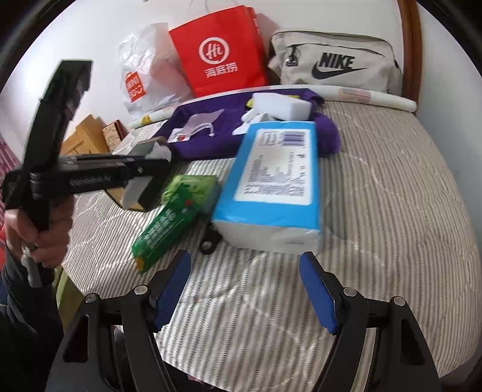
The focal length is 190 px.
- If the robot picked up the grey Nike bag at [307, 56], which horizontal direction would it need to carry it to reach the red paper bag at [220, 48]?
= left
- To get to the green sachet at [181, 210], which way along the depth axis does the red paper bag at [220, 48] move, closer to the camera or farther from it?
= closer
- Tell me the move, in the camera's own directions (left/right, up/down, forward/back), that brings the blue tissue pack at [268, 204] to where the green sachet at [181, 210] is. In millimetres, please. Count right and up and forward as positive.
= [-97, -6, 71]
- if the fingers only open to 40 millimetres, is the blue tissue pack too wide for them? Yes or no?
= Yes.
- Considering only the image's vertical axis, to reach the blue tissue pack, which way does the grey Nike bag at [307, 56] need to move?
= down
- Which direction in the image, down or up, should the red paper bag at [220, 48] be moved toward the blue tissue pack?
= down
